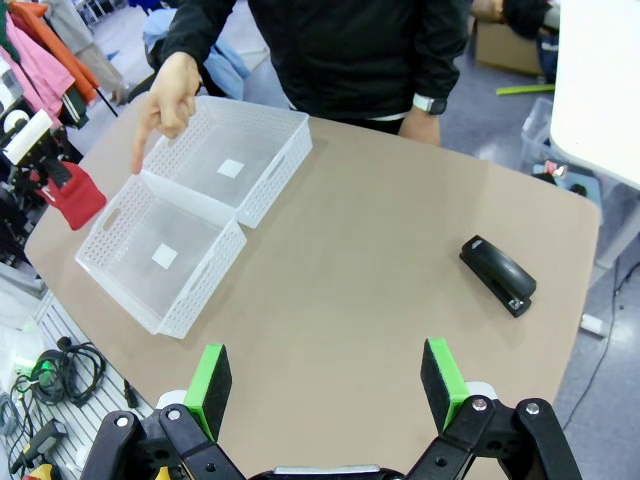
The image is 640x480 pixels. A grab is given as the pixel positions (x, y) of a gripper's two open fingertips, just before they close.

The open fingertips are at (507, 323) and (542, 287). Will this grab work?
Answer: No

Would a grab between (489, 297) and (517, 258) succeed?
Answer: Yes

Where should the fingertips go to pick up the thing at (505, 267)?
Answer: [[479, 286], [517, 259]]

